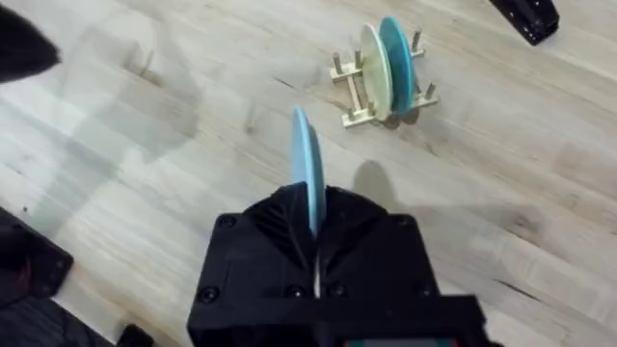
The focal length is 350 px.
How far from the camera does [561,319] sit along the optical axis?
42.1cm

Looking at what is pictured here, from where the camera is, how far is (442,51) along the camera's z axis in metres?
0.477

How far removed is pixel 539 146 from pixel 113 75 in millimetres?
622

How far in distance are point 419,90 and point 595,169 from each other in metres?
0.233

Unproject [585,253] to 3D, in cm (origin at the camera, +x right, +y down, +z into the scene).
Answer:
(32.9, 10.4, 42.4)

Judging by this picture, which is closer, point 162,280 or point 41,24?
point 162,280

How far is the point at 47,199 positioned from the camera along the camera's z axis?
1.796 feet

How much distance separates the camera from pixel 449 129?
464mm

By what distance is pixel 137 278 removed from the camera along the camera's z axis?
0.509 metres

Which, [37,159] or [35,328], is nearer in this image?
[37,159]

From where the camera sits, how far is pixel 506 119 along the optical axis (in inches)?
17.89

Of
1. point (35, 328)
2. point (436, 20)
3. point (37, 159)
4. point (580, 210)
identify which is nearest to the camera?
point (580, 210)

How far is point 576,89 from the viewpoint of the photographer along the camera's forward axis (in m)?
0.445

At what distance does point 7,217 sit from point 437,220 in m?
0.641

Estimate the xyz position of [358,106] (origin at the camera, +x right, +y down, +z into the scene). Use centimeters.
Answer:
(6.1, -8.4, 47.7)

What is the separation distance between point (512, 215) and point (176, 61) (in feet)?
1.702

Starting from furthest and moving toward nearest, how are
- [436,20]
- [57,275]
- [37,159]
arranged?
[37,159] → [57,275] → [436,20]

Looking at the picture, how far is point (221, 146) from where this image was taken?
0.512 m

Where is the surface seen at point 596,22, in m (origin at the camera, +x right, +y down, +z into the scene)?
(0.362, -0.186, 0.449)

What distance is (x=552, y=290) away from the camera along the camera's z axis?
1.395ft

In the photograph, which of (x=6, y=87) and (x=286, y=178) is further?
(x=6, y=87)

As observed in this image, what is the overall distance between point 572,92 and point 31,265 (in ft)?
2.596

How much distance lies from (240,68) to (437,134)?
0.968 ft
